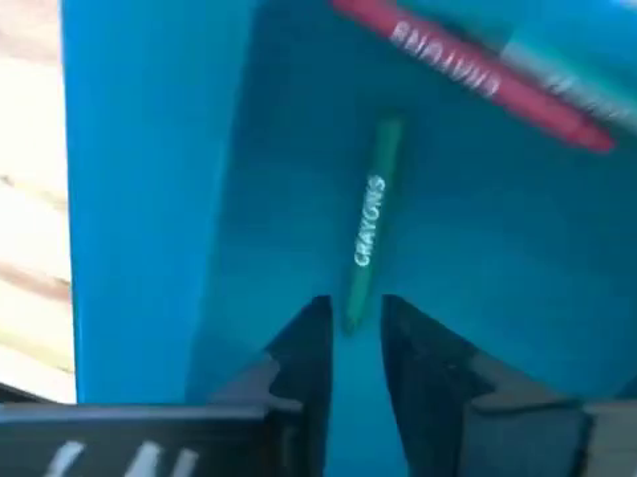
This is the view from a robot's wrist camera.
(1) Someone faces the lens and wants the red crayon at pixel (486, 81). Starting from the thin green crayon at pixel (368, 227), which way should they reach, their right or left?
A) right
B) left
Solution: B)
(2) If you reflected this image in a mirror held along its bottom edge, would the reflection show the thin green crayon at pixel (368, 227) to the right or left of the red crayon at pixel (486, 81)?
A) left
B) right
Solution: A)
(3) Would the thin green crayon at pixel (368, 227) have a smaller row number than the red crayon at pixel (486, 81) in an image array where row 0 is the top?
A) yes
B) no
Solution: B)
